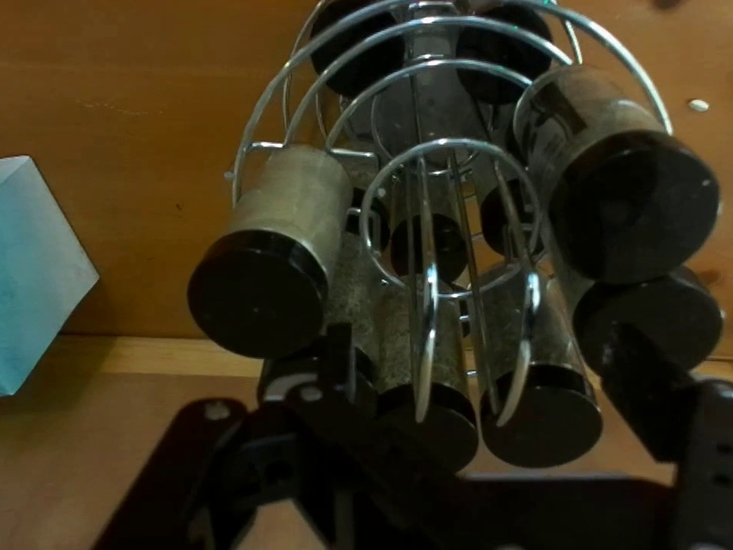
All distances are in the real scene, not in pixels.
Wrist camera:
Operator: How long would a straight line from point [699, 166] to point [41, 97] be?
Robot: 398 mm
Operator: Which object, point [23, 359] or point [699, 166], has more distance to the camera?
Robot: Point [23, 359]
Operator: For this image, determine the depth of point [591, 360].
Robot: 180 mm
Operator: Tell me how far into the scene point [499, 351] sits, measured from the camera.
Robot: 201 mm
Operator: Need the closer of point [299, 340] and point [95, 415] to the camera.
Robot: Point [299, 340]
Operator: Distance of point [41, 97] from the lens?
Robot: 383 mm
Operator: Between point [23, 359] and point [299, 340], what's the distance?
Robot: 284 mm
